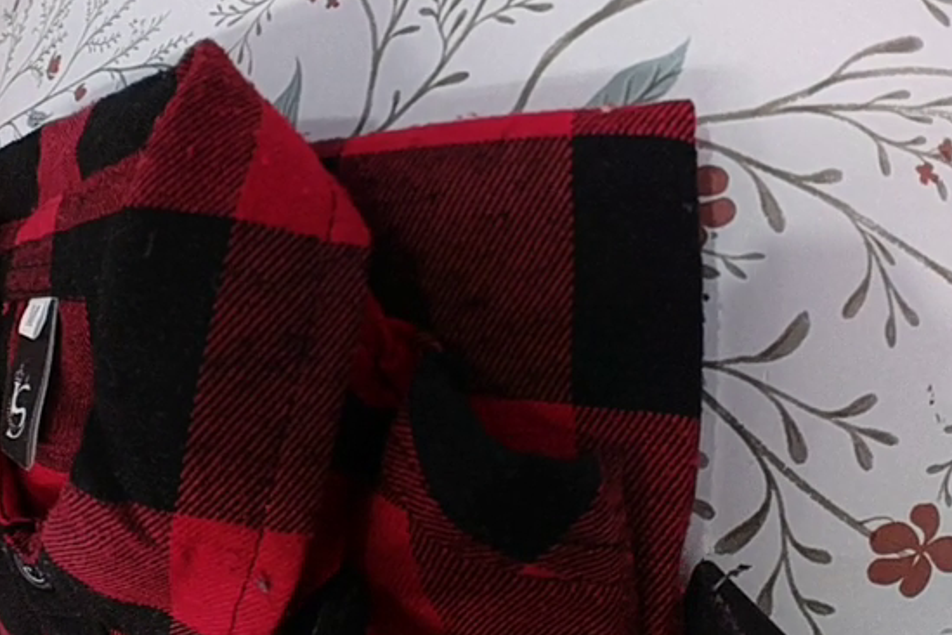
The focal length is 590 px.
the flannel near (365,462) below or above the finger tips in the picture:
above
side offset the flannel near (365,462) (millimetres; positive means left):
24
